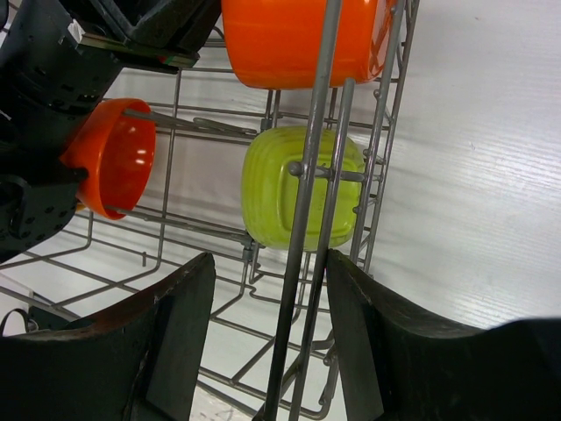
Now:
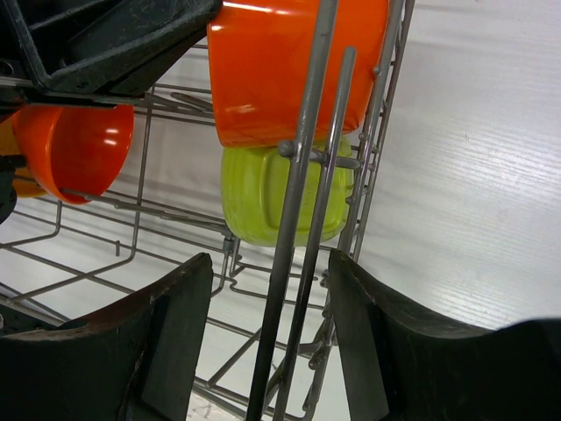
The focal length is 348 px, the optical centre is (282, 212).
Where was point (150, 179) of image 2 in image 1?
[173, 194]
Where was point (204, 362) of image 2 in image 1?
[226, 367]
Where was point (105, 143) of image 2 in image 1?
[136, 162]
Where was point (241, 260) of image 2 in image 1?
[260, 268]
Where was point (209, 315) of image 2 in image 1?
[230, 319]
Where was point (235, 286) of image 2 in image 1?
[254, 293]
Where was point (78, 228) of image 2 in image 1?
[107, 240]
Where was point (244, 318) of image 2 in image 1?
[263, 323]
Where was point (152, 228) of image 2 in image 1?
[175, 239]
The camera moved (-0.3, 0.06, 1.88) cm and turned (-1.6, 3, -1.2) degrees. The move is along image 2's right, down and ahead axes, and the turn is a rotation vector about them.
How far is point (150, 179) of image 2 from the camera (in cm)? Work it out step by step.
In image 1: (173, 194)
Lens distortion: small
Without the rotation = (173, 194) rotated by (1.6, -3, 1.2) degrees = (153, 181)
Parallax in x = 153 - 150 = 3 px, too small to triangulate
Estimated depth: about 38.0 cm
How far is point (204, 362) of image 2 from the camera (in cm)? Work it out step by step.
In image 1: (226, 367)
Lens distortion: small
Without the rotation = (226, 367) rotated by (1.6, -3, 1.2) degrees = (205, 356)
Parallax in y = 356 - 362 = -6 px, too small to triangulate
Estimated depth: about 39.8 cm
